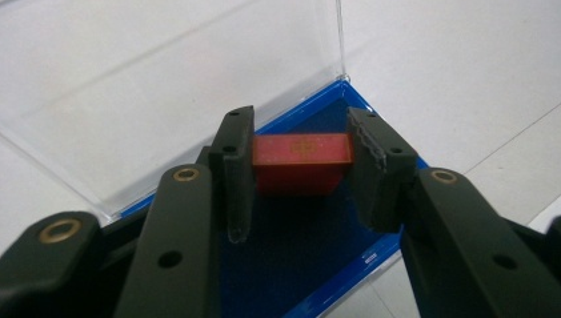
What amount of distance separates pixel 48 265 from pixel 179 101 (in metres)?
0.134

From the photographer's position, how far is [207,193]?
7.0cm

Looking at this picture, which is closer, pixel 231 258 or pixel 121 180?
pixel 231 258

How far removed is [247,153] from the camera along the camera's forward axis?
0.293 feet

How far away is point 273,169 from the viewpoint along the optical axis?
0.104 m

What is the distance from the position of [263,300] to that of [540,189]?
149 millimetres

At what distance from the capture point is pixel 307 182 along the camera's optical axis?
0.121 meters

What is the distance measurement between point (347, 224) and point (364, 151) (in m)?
0.047

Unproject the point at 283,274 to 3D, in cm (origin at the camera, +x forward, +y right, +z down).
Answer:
(12.0, 0.1, 4.8)

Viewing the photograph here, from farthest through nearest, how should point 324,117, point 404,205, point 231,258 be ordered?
point 324,117
point 231,258
point 404,205

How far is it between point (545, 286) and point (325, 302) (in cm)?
8.0

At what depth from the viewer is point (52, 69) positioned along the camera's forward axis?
18.3 centimetres

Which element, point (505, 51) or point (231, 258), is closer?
point (231, 258)

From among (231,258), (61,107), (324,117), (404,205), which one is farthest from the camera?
(61,107)

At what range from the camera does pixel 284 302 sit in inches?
4.56

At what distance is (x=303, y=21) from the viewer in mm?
196

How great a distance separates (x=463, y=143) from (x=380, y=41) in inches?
3.22

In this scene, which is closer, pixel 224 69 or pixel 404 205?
pixel 404 205

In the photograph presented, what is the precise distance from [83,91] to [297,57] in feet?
0.442

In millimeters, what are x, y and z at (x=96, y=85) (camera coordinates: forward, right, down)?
(178, -114, -45)

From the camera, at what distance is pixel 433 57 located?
182mm

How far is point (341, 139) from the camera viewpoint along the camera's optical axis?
0.108m

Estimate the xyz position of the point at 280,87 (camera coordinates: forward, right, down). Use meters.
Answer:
(0.175, 0.000, -0.044)
